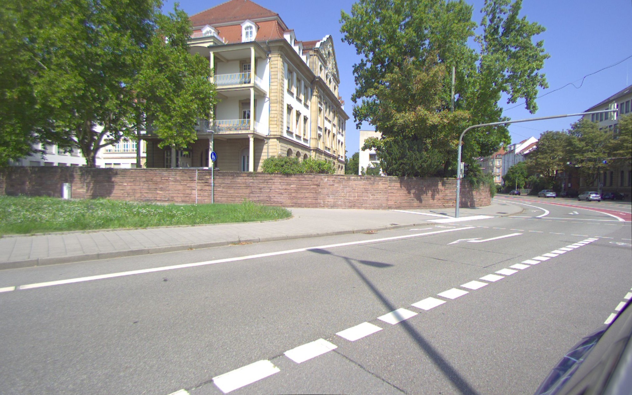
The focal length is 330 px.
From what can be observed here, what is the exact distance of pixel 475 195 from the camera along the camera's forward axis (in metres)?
28.6

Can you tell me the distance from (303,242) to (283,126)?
26.2 meters

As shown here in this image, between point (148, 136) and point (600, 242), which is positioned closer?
point (600, 242)

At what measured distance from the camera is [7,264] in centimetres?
616

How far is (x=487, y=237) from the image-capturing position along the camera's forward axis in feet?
35.6

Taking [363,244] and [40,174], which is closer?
[363,244]

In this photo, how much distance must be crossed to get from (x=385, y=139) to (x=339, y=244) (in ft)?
55.2

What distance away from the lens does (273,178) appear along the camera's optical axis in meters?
21.3

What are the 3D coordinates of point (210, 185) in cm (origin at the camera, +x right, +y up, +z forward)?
(-661, 49, 2139)

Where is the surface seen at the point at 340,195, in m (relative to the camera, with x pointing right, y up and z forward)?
(1.91, -0.08, 21.92)

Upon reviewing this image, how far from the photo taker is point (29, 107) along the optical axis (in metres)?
22.8

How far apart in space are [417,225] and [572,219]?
10.8 meters

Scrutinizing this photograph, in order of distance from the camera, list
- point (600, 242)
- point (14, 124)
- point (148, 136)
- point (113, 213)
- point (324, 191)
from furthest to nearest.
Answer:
1. point (148, 136)
2. point (14, 124)
3. point (324, 191)
4. point (113, 213)
5. point (600, 242)

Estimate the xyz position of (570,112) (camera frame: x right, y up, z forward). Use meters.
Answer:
(13.26, 4.02, 16.74)

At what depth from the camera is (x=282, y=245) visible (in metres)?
9.01

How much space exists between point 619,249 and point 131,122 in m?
26.0

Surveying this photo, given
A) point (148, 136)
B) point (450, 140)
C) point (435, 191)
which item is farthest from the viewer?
point (148, 136)

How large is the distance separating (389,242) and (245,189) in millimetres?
13590

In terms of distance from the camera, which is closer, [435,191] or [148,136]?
[435,191]

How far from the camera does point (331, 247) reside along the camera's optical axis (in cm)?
872

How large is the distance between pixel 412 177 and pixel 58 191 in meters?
26.6

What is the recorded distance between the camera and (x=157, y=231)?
9768 millimetres

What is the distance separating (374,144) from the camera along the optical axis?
1006 inches
